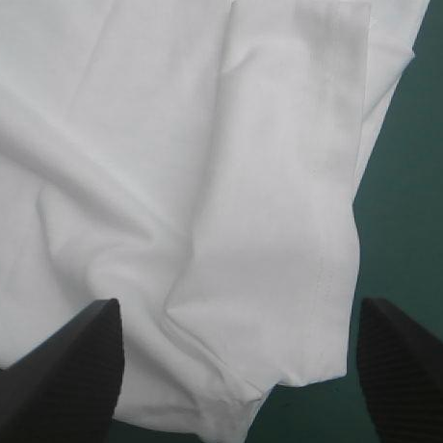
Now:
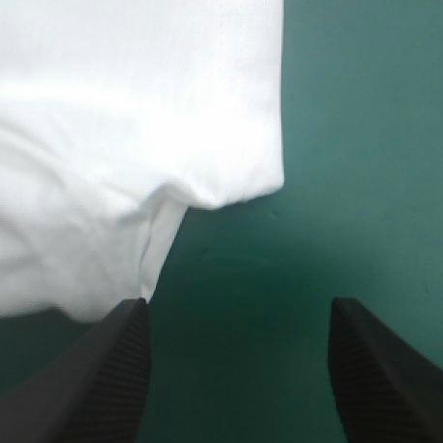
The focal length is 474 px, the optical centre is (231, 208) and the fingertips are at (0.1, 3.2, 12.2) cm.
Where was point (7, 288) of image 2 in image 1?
[171, 419]
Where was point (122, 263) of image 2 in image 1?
[243, 421]
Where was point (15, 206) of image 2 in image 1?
[194, 385]
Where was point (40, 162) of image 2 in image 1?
[211, 361]
